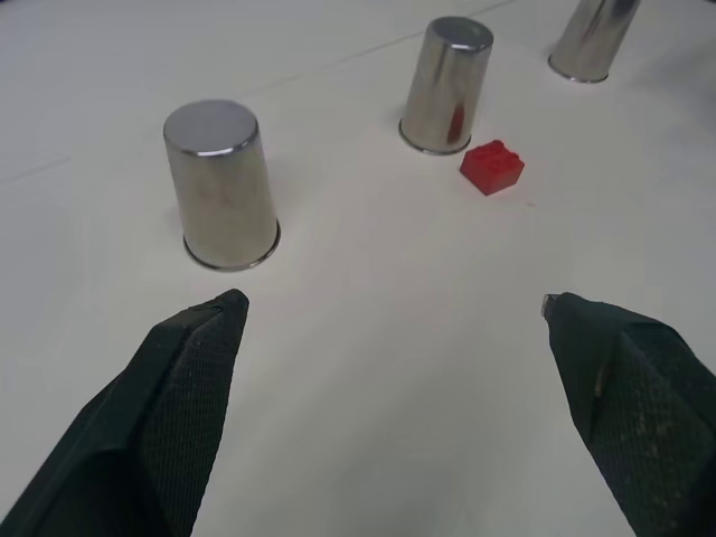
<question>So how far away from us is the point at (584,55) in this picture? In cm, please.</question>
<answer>approximately 39.2 centimeters</answer>
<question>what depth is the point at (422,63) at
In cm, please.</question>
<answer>approximately 29.2 centimeters</answer>
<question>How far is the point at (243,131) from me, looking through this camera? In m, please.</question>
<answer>approximately 0.202 meters</answer>
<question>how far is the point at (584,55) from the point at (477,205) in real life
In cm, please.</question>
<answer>approximately 21.8 centimeters</answer>
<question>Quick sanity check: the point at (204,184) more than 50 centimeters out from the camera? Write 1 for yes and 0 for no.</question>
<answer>0</answer>
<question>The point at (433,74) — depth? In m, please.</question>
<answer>approximately 0.286 meters</answer>
